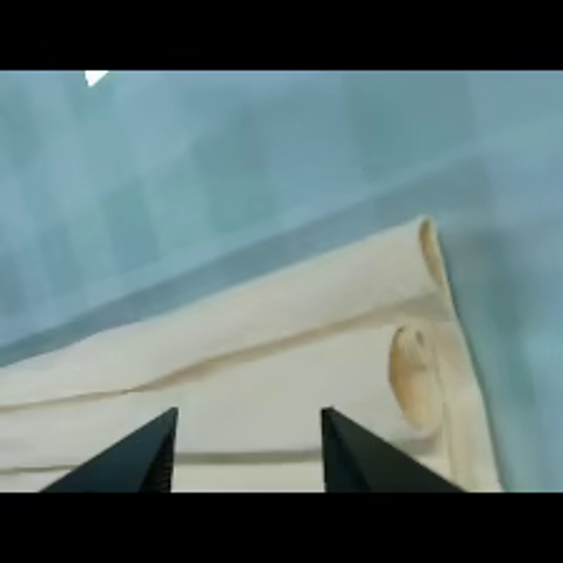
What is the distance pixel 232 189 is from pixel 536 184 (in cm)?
12.1

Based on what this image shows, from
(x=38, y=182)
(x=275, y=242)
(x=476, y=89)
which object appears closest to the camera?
(x=476, y=89)

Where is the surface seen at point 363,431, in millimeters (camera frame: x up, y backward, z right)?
(-35, -172, 36)

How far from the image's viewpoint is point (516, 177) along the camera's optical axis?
168 mm

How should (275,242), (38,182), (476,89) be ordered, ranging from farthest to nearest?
1. (38,182)
2. (275,242)
3. (476,89)

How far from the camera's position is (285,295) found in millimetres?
236

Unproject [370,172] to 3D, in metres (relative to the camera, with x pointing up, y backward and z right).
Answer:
(0.049, -0.199, 0.044)

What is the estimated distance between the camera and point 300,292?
230 millimetres

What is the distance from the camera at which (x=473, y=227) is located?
18.0cm

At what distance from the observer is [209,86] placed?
0.239m

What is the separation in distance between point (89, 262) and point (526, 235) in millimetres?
244

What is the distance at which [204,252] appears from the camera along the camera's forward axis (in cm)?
26.8

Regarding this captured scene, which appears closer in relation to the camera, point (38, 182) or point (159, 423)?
point (159, 423)

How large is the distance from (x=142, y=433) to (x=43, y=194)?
23.6cm

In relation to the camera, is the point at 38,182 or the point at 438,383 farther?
the point at 38,182

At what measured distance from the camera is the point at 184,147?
0.259 meters

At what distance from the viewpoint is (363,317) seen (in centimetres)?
21.5

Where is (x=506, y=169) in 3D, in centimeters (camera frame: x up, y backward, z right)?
(4.2, -16.9, 7.7)

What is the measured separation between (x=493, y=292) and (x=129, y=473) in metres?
0.122

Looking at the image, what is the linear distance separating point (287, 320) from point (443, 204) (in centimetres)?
8.0

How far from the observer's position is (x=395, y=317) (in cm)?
20.7

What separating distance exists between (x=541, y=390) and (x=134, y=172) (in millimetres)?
206

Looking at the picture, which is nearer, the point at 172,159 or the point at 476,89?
the point at 476,89
